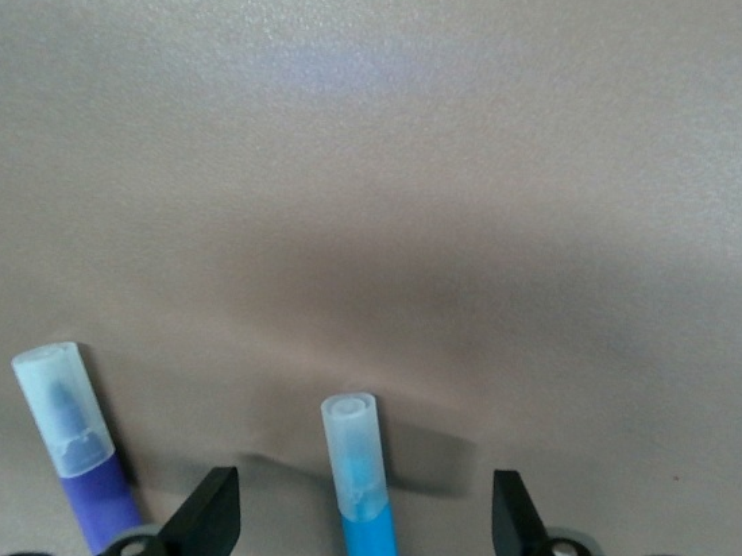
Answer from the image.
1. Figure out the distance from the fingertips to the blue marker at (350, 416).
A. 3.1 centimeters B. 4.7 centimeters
A.
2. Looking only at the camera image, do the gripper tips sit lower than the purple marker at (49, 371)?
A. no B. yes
B.
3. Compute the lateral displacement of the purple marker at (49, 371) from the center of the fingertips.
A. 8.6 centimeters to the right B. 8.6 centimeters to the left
B.
